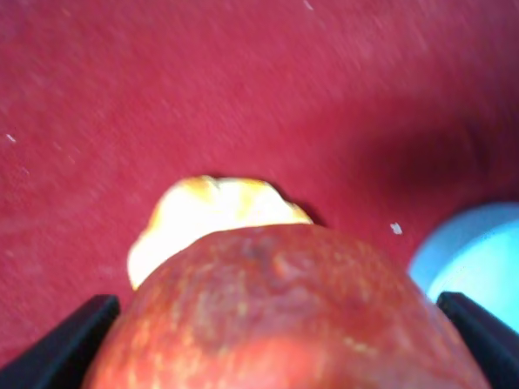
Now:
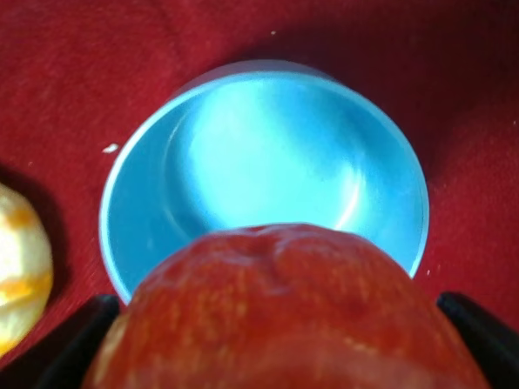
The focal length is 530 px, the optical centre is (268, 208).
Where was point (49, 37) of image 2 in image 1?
[395, 145]
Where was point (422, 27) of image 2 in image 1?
out of view
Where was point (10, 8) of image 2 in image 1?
[382, 119]
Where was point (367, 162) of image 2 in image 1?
out of view
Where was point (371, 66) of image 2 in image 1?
out of view
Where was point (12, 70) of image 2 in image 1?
[360, 156]
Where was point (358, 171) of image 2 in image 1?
out of view
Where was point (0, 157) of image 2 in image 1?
[318, 208]
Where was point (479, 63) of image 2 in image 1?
out of view
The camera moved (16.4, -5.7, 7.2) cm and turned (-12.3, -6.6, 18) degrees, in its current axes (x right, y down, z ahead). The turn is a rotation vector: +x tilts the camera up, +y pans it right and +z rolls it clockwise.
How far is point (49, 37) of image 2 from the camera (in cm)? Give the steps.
Match in image 1: (395, 145)
Lens distortion: small
Corrected for the turn = (395, 145) rotated by (12.3, 6.6, -18) degrees = (423, -29)
Disparity in x = 423 - 49 = 374 px
Pixels from centre = 423 - 268 = 155 px
Depth = (focal length * move right - pixels from centre * move ahead) / disparity = (530 * 16.4 - 155 * 7.2) / 374 = (8692 - 1116) / 374 = 7576 / 374 = 20.3 cm
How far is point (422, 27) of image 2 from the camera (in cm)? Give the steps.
Match in image 1: out of view, so can't triangulate
Depth by eye ≈ 21.4 cm
